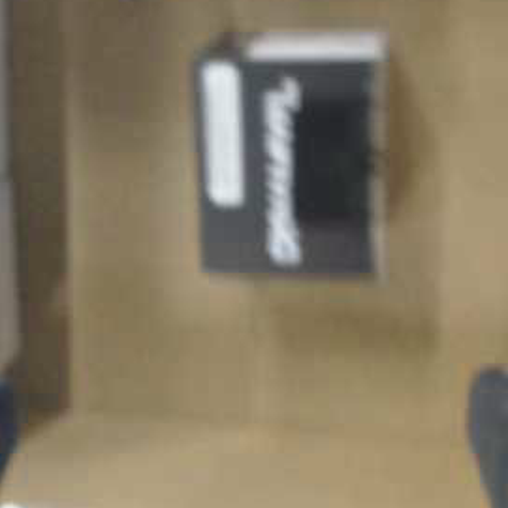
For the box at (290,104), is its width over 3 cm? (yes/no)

Yes.

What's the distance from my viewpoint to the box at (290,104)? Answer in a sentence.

Along the camera's viewing axis, the box at (290,104) is 12.2 in out.

